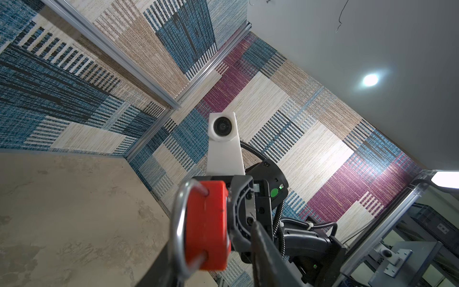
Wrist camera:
- Should the end effector go left or right so it's aligned with the shackle seen at (177, 223)?
- Should be left.
- Determine the left-right offset of the padlock seen at (206, 223) from the fingertips.
- For the padlock seen at (206, 223): 0.6 cm left.
- Does the robot need to move its hand up or down, as its camera sees things, to point at the padlock seen at (206, 223)?
- It's up.
